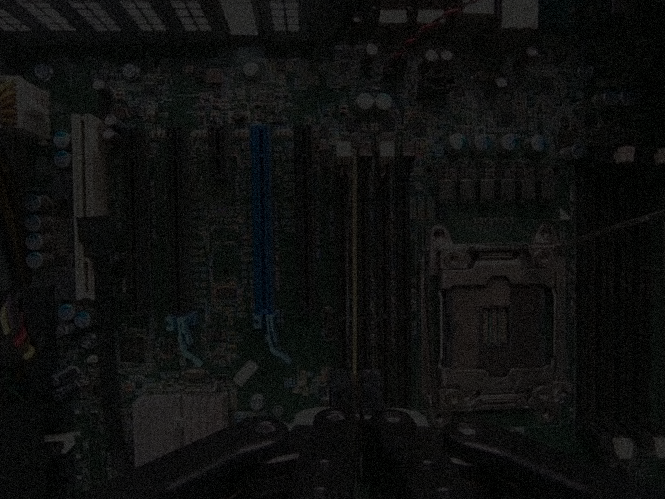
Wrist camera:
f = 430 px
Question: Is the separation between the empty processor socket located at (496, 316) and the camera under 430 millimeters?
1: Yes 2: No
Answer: 1: Yes

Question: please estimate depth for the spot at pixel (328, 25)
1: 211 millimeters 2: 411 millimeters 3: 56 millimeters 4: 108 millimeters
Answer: 1: 211 millimeters

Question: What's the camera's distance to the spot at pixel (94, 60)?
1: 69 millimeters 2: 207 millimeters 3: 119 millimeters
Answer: 2: 207 millimeters

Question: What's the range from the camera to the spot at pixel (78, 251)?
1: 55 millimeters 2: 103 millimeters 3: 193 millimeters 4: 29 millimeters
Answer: 3: 193 millimeters

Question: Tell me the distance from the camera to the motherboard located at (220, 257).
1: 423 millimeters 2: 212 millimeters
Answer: 2: 212 millimeters

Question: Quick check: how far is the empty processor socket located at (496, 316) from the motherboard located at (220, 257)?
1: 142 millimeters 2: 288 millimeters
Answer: 1: 142 millimeters

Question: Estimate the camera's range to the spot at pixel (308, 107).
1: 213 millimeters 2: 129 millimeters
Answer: 1: 213 millimeters

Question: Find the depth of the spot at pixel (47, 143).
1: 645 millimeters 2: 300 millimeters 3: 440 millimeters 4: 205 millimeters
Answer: 4: 205 millimeters

